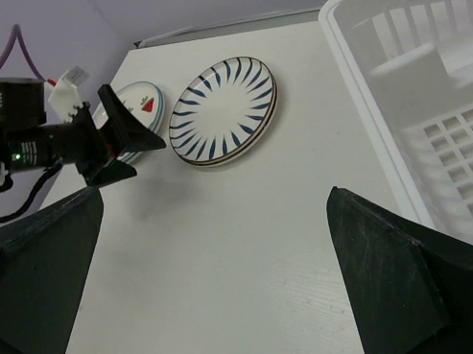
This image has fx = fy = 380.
the dish rack at (446, 106) lateral offset from jaws: Right 251 millimeters
the dish rack at (446, 106) distance from viewpoint: 405 millimeters
